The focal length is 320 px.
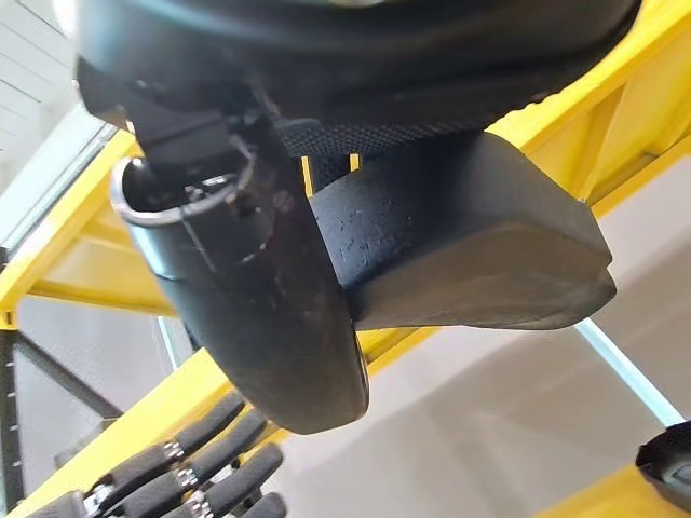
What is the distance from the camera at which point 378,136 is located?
0.06m

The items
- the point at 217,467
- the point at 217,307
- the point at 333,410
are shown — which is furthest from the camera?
the point at 217,467

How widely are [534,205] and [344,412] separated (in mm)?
77

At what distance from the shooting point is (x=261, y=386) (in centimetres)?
7.8

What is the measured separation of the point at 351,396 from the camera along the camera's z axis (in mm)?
90

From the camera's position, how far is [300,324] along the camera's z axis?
0.225ft

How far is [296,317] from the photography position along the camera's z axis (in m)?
0.07

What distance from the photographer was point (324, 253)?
6.9 cm

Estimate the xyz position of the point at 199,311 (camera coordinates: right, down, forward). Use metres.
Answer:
(-0.028, 0.008, 0.062)

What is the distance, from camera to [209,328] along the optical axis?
64 millimetres

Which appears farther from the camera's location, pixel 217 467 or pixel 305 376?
pixel 217 467

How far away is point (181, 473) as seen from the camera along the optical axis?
7.02 inches

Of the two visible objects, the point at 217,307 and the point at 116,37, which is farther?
the point at 217,307

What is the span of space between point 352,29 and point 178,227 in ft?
0.12

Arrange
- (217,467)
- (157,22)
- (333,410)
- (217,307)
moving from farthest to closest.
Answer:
(217,467)
(333,410)
(217,307)
(157,22)

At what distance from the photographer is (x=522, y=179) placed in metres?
0.09

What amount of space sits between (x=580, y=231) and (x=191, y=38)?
0.11 m

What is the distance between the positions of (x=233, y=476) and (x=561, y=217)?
0.693 ft

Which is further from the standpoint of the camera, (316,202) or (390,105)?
(316,202)

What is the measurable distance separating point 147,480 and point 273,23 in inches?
8.72

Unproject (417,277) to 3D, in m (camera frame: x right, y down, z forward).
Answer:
(0.017, 0.002, 0.079)

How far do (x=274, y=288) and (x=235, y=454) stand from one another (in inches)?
7.59

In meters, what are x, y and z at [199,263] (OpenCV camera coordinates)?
(-0.025, -0.001, 0.055)
